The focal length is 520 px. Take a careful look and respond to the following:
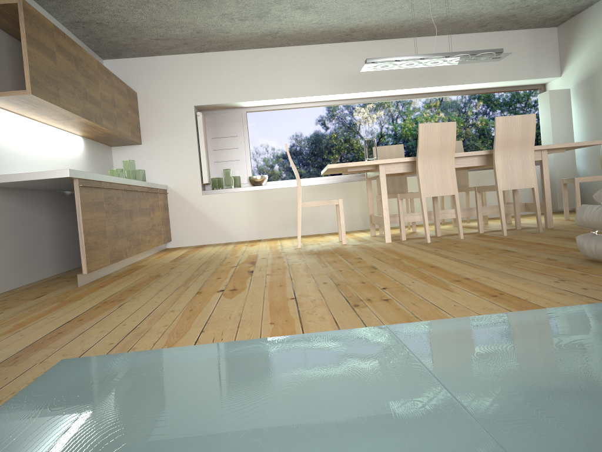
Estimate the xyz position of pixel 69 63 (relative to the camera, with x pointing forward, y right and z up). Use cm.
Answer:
(432, -192, 121)

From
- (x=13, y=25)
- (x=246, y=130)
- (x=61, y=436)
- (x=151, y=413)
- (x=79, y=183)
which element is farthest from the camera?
(x=246, y=130)

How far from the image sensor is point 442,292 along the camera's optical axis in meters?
2.30

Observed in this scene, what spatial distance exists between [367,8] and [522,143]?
2.29 m

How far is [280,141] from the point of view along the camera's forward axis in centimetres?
717

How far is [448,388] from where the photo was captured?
1.20 meters

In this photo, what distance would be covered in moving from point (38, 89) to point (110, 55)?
2.98 metres

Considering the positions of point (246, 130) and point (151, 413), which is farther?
point (246, 130)

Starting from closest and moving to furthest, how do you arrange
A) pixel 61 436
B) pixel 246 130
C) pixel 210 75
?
pixel 61 436 → pixel 210 75 → pixel 246 130

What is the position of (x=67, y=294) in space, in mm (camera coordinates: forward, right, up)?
(3295, -1478, -532)

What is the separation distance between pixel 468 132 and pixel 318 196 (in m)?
2.38

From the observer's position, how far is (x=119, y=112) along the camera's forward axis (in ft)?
18.8

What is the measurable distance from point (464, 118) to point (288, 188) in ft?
8.91

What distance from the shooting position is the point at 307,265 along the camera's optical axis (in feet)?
12.0

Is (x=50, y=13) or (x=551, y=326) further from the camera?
(x=50, y=13)

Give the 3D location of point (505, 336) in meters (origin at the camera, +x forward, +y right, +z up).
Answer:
(1.57, 0.61, -0.38)

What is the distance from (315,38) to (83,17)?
2698 mm

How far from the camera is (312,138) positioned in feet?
23.6

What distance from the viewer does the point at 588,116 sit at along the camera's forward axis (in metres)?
6.46

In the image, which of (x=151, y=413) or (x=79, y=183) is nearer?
(x=151, y=413)

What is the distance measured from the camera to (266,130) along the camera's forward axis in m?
7.16

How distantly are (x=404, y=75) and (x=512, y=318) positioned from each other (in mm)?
5532

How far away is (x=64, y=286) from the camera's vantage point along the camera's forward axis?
3725mm
